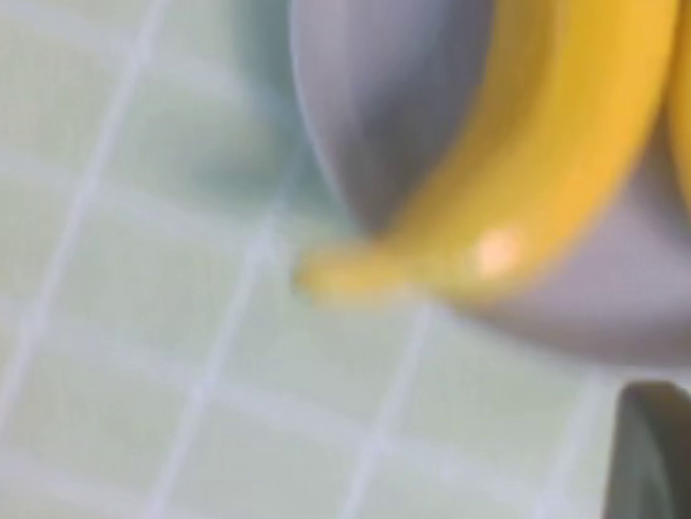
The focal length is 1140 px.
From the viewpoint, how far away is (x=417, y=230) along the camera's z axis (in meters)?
0.276

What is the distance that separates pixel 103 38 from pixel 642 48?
0.458 feet

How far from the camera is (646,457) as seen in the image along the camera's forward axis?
4.35 inches

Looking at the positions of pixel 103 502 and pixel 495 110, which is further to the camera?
pixel 103 502

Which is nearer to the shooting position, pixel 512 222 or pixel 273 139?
pixel 512 222

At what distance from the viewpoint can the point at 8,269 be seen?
0.309 m

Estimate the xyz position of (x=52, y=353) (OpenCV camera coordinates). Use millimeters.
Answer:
(-80, 26, 310)

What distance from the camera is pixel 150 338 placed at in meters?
0.313

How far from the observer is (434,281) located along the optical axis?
277 millimetres

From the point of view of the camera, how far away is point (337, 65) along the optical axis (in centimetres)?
30.2

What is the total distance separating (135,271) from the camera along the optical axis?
0.311 m

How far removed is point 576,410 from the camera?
0.324m

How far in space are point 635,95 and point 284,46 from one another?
9.5 cm

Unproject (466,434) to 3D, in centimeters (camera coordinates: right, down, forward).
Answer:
(3.4, 4.9, 32.2)

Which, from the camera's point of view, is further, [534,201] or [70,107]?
[70,107]

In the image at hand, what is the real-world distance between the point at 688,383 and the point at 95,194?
0.165 m

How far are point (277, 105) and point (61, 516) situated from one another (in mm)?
128

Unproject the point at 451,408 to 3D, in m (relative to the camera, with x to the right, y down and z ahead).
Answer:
(0.029, 0.041, 0.321)

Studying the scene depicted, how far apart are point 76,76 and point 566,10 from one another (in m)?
0.130

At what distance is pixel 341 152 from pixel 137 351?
0.079 meters

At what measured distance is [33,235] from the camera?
309mm
